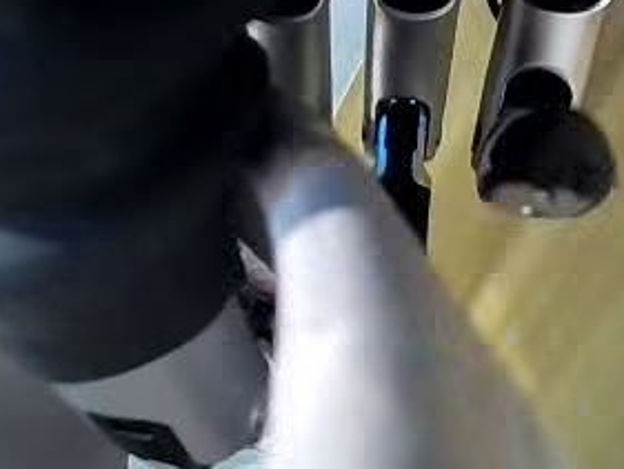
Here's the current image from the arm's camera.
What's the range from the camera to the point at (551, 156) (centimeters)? 11.2 centimeters
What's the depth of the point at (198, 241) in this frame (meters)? 0.075 meters
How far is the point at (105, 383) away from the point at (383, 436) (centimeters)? 3.9 centimeters
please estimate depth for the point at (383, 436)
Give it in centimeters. 6.4 centimeters
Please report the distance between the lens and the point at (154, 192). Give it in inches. 2.6 inches
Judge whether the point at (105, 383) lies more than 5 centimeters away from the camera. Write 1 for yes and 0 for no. 1
